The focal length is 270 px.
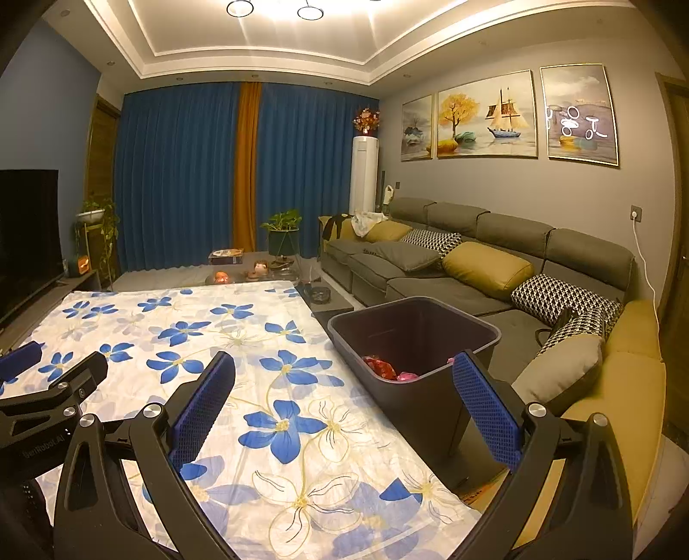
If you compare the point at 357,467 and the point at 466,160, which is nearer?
the point at 357,467

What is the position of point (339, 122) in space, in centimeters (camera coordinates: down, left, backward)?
(-217.5, 4.4, -319.0)

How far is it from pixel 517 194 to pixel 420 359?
184.4cm

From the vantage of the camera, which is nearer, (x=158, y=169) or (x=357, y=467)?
(x=357, y=467)

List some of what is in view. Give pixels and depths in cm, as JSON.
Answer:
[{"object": "grey sofa", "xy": [445, 291], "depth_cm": 151.4}]

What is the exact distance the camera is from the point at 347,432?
27.7 cm

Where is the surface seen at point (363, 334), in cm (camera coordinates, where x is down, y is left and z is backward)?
(10.2, -4.0, -50.8)

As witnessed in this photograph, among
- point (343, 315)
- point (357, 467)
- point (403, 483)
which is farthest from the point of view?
point (343, 315)

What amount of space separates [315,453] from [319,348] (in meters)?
0.221

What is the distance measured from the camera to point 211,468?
20.3 centimetres

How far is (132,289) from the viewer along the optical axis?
2150mm

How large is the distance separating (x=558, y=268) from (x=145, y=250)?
4112 millimetres

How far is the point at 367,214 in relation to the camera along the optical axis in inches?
113.62

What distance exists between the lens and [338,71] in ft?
8.399

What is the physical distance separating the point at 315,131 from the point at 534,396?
11.771ft

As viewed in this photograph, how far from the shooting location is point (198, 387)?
0.077m

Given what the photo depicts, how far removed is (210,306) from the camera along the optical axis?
1.879ft

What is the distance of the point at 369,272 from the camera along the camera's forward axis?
1.945 meters
